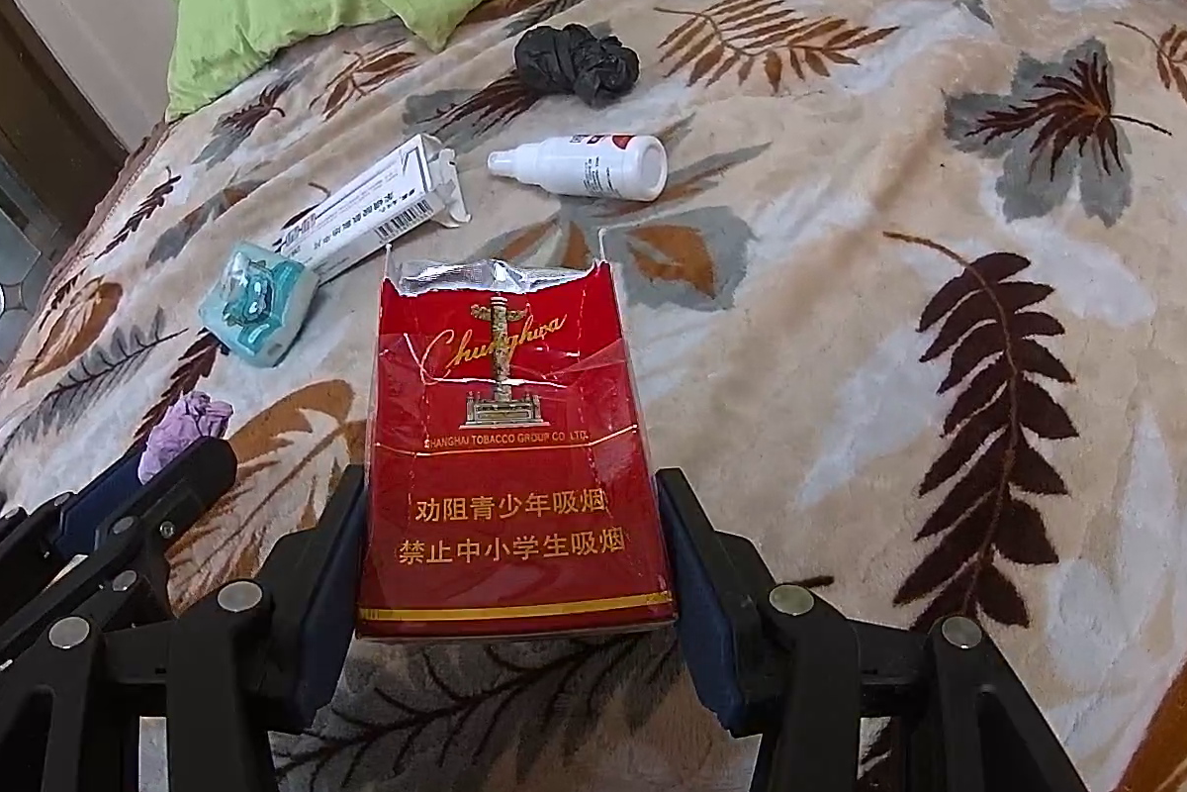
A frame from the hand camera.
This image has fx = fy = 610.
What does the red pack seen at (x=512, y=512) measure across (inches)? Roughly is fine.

2 in

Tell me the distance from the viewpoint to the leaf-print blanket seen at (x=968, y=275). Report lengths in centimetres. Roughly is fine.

17 cm

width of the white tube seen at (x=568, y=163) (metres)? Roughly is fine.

0.03 m

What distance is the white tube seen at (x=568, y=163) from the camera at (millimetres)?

277 mm

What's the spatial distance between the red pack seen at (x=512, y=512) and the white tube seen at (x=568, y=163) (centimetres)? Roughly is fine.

21 cm

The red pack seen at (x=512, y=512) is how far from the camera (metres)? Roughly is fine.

0.10 m

